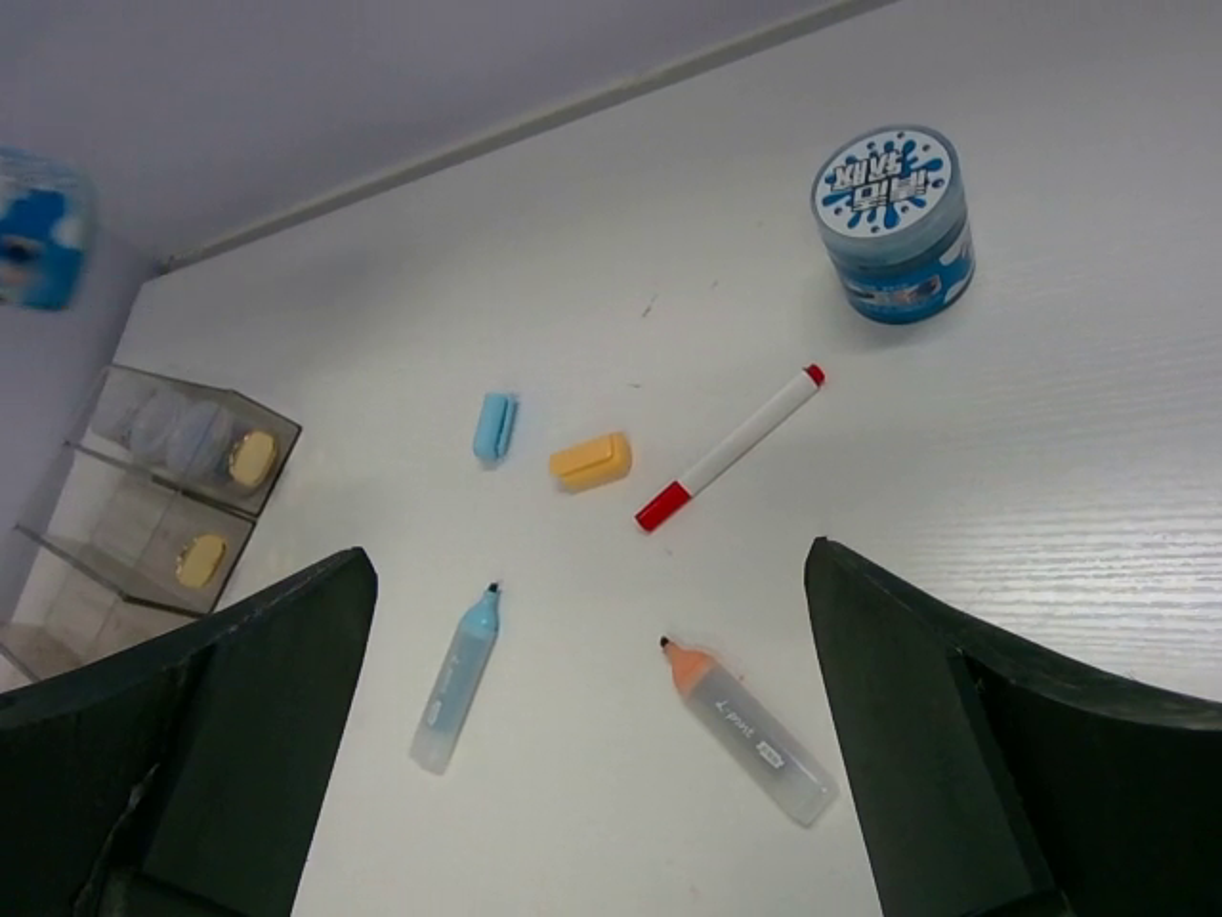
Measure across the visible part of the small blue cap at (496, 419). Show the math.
Real size ~ 4.3 cm
Edge pixels: (486, 461), (503, 394)
Size in pixels = sqrt((503 - 486)**2 + (461 - 394)**2) = 69 px
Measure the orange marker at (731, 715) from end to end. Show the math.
Real size ~ 10.1 cm
Edge pixels: (661, 644), (822, 809)
Size in pixels = sqrt((822 - 661)**2 + (809 - 644)**2) = 231 px
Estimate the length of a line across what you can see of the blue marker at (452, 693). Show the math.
Real size ~ 10.6 cm
Edge pixels: (424, 769), (495, 583)
Size in pixels = sqrt((495 - 424)**2 + (769 - 583)**2) = 199 px
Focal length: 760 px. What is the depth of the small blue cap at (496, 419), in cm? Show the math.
Depth = focal length * real size / size in pixels = 760 * 4.3 / 69 = 47.4 cm
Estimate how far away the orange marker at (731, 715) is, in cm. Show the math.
Depth = focal length * real size / size in pixels = 760 * 10.1 / 231 = 33.2 cm
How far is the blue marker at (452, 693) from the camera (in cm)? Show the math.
Depth = focal length * real size / size in pixels = 760 * 10.6 / 199 = 40.5 cm
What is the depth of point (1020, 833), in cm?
7.0
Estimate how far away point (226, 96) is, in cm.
64.5
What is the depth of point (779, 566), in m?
0.361
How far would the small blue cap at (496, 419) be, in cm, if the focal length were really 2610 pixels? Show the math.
Depth = focal length * real size / size in pixels = 2610 * 4.3 / 69 = 162.7 cm
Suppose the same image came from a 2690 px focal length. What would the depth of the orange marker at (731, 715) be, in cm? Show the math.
Depth = focal length * real size / size in pixels = 2690 * 10.1 / 231 = 117.6 cm
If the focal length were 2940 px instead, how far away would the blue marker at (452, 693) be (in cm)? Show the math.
Depth = focal length * real size / size in pixels = 2940 * 10.6 / 199 = 156.6 cm
